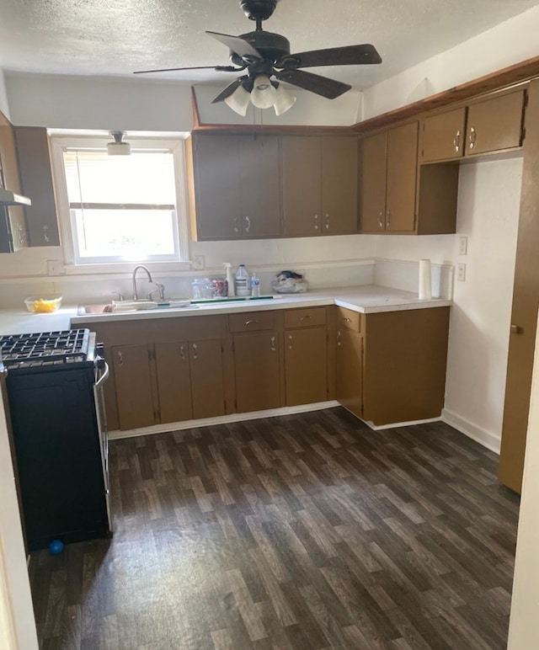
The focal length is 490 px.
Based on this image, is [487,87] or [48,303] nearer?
[487,87]

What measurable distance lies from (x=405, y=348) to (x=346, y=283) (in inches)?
42.4

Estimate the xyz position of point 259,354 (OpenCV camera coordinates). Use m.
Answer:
(-0.07, 0.22, 3.69)

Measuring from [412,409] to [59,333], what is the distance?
246cm

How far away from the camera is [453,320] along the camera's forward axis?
3533mm

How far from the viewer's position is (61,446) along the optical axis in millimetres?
2328

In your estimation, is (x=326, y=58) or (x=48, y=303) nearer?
(x=326, y=58)

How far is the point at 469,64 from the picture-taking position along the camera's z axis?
9.78 feet

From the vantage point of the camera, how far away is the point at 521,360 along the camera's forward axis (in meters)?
2.57

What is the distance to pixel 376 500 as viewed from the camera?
2.71m

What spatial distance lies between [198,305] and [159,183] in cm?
108

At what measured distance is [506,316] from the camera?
3.06m

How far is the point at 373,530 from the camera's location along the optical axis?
245 centimetres

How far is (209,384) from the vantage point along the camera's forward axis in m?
3.63

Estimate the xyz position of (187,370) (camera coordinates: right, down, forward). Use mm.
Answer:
(-592, 331, 3562)

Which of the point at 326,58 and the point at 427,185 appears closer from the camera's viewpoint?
the point at 326,58

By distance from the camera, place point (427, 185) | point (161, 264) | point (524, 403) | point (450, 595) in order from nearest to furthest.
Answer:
point (450, 595) < point (524, 403) < point (427, 185) < point (161, 264)

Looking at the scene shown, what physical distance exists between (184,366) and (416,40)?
255 cm

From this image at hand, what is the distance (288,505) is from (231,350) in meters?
1.28

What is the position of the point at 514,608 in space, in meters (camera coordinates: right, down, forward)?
(0.47, 0.55, 0.96)

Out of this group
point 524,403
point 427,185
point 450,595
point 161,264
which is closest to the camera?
point 450,595

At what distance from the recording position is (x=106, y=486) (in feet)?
7.95

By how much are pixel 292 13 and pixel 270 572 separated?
104 inches
